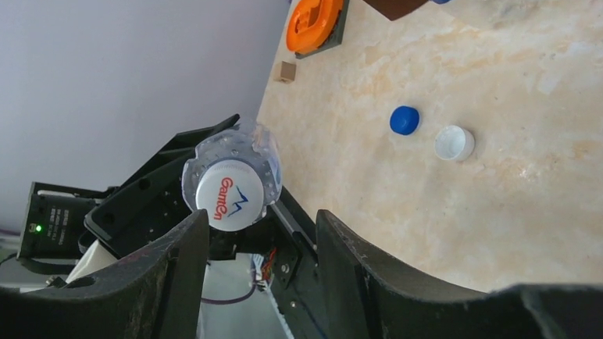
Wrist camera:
### To put the blue cap at (x=404, y=123) at the white cap at (x=229, y=191), which way in the frame must it move? Answer with up or down.
down

### Going by the photo, to move the blue cap at (x=404, y=123) to where the white cap at (x=229, y=191) is, would you go right or left?
left

### Does the white cap at (x=229, y=191) lie farther from the camera than the blue cap at (x=404, y=123), or closer to it?
closer

